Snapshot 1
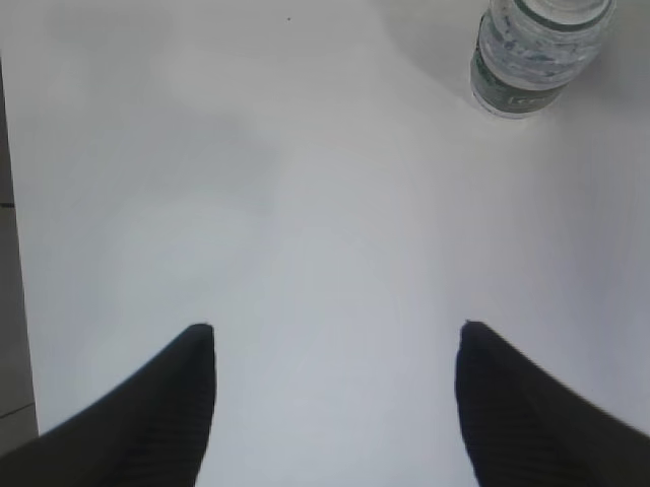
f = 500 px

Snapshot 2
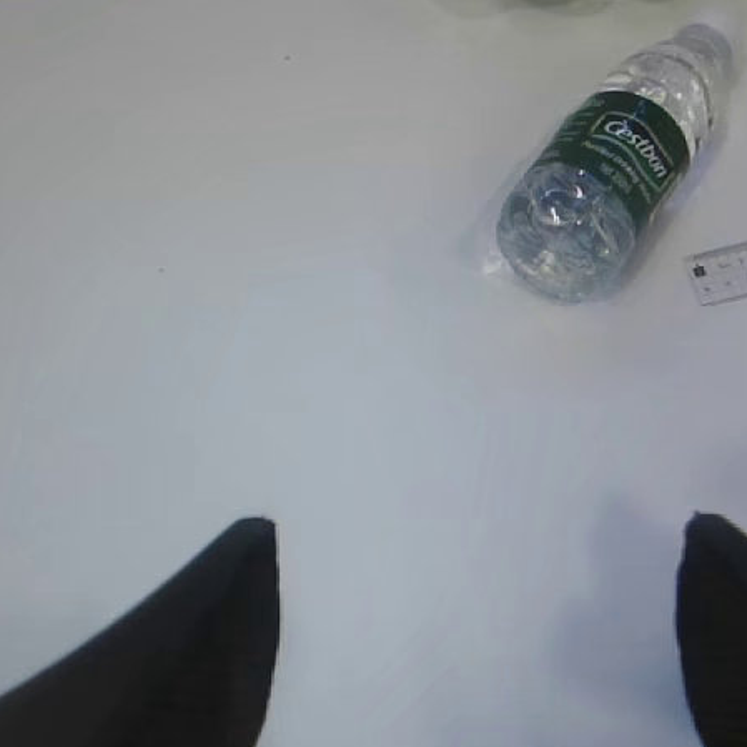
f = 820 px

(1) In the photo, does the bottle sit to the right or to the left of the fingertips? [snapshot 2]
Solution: right
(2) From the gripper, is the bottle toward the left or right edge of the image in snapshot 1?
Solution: right
